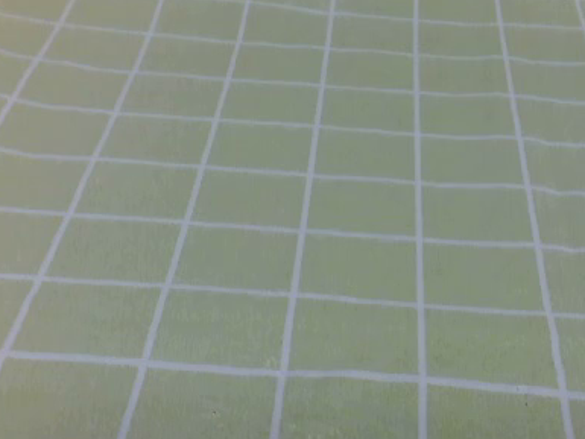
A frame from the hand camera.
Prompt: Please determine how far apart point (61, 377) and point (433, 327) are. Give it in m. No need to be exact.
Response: Approximately 0.13 meters

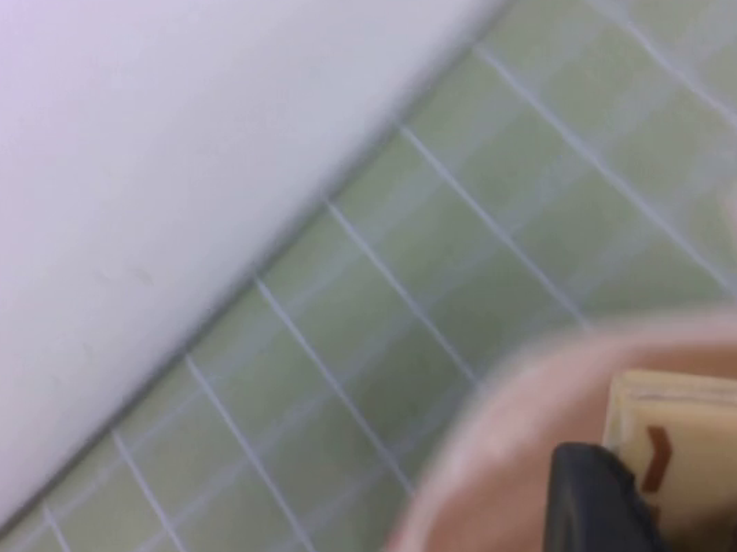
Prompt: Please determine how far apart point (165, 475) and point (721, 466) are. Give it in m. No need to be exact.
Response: Approximately 0.32 meters

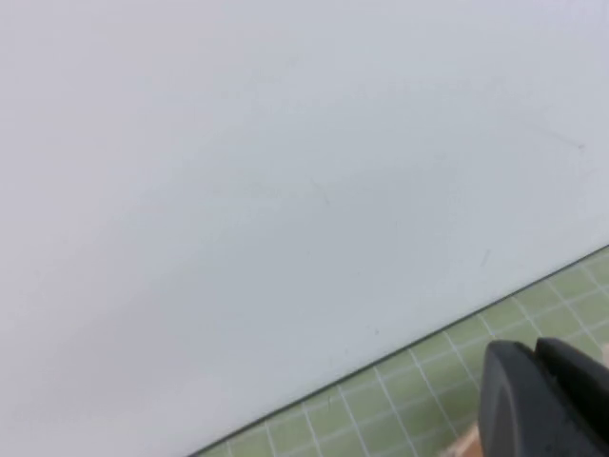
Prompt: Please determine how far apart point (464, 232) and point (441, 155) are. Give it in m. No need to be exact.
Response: Approximately 0.12 meters

